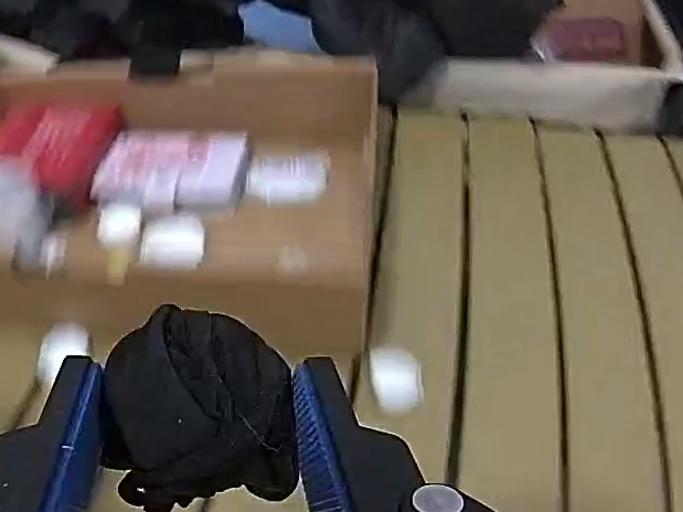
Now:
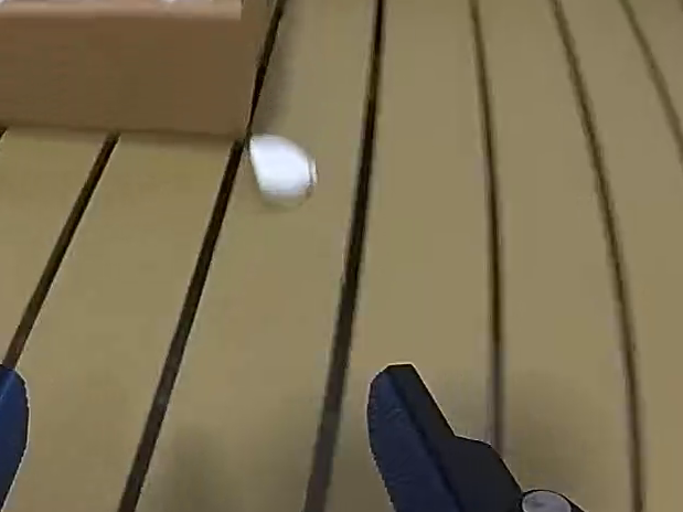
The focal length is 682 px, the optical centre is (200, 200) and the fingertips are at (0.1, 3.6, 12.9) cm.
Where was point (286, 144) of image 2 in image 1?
[396, 352]
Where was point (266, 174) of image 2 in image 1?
[381, 384]
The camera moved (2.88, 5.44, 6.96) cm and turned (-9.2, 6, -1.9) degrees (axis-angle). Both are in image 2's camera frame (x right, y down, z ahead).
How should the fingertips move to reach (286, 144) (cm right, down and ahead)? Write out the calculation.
Match in image 1: (396, 352)
Lens distortion: too large to triangulate
Estimated depth ≈ 29.4 cm
Right of the camera = (x - centre x) × depth / focal length = (286 - 200) × 29.4 / 682 = 3.7 cm
Down from the camera = (y - centre y) × depth / focal length = (144 - 200) × 29.4 / 682 = -2.4 cm
Offset = (right, down, depth) - fingertips = (3.7, -2.4, 29.4) - (0.1, 3.6, 12.9) = (3.6, -6.0, 16.5) cm
Would the fingertips close on that exact spot? no
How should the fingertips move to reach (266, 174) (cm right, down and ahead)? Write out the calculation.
Match in image 1: (381, 384)
Lens distortion: too large to triangulate
Estimated depth ≈ 28.1 cm
Right of the camera = (x - centre x) × depth / focal length = (266 - 200) × 28.1 / 682 = 2.7 cm
Down from the camera = (y - centre y) × depth / focal length = (174 - 200) × 28.1 / 682 = -1.1 cm
Offset = (right, down, depth) - fingertips = (2.7, -1.1, 28.1) - (0.1, 3.6, 12.9) = (2.6, -4.7, 15.2) cm
Would the fingertips close on that exact spot? no
